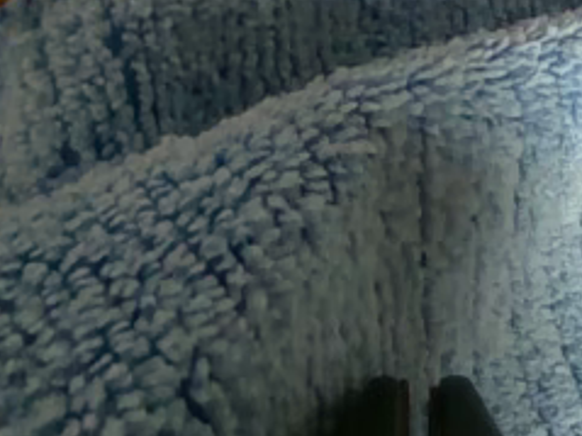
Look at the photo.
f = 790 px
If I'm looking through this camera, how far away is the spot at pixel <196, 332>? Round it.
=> 7 centimetres
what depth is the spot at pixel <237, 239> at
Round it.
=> 8 centimetres
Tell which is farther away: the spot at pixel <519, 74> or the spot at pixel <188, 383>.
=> the spot at pixel <519, 74>
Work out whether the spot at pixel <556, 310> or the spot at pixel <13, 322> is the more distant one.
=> the spot at pixel <556, 310>
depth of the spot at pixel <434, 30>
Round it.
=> 12 centimetres
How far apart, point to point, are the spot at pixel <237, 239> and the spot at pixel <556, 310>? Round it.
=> 5 centimetres
